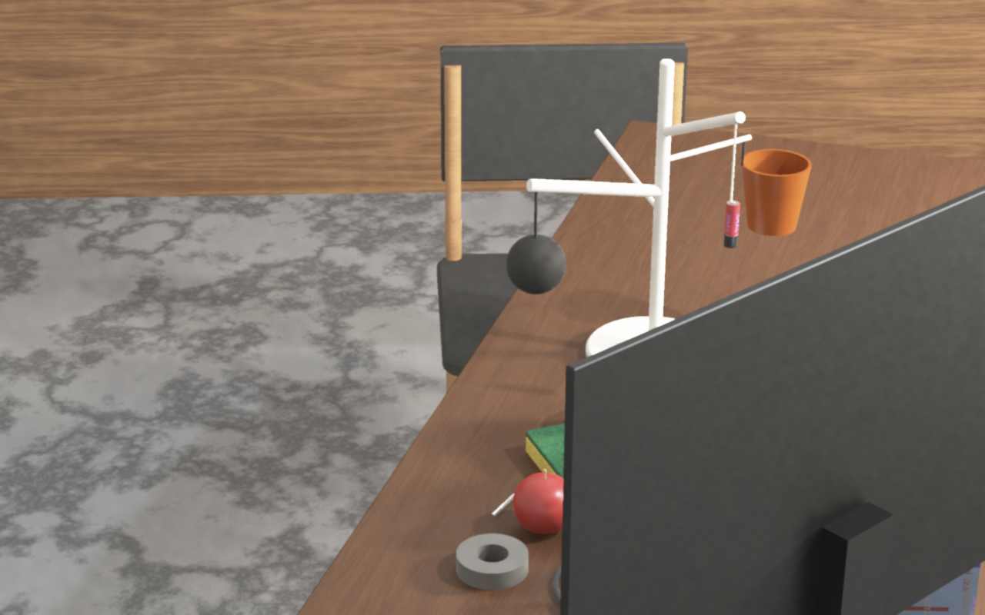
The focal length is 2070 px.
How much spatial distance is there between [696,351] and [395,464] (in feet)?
8.388

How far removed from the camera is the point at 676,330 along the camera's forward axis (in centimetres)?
137.0

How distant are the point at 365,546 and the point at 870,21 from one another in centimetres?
319.3

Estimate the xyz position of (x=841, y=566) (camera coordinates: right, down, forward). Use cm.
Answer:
(26.5, 19.7, 157.2)

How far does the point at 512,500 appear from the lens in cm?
213.1

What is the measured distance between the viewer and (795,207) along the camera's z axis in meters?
2.361

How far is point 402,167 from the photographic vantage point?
16.535 ft

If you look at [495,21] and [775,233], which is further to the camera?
[495,21]

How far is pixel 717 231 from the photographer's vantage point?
8.967 feet

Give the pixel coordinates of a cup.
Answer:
(774,190)

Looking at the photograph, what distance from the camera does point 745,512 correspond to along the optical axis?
149.9cm

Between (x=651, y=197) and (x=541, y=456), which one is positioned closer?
(x=541, y=456)

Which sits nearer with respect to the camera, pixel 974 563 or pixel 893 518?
pixel 893 518

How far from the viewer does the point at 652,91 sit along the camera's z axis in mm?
3538

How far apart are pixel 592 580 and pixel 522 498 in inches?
25.66

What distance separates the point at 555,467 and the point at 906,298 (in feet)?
2.186

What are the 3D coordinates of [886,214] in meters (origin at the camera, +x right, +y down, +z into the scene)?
(0.531, -0.125, 2.785)

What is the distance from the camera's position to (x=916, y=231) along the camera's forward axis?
1.525m
